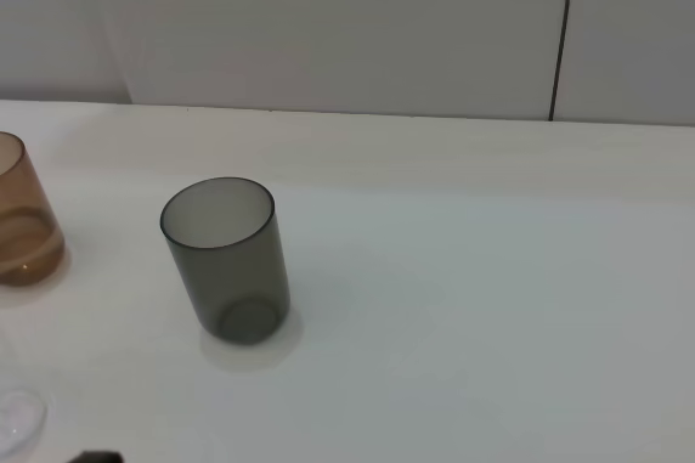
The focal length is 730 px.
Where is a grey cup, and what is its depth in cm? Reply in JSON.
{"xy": [227, 258], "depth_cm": 42.3}
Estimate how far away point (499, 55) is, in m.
0.62
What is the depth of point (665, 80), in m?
0.61
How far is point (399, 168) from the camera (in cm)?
62.2
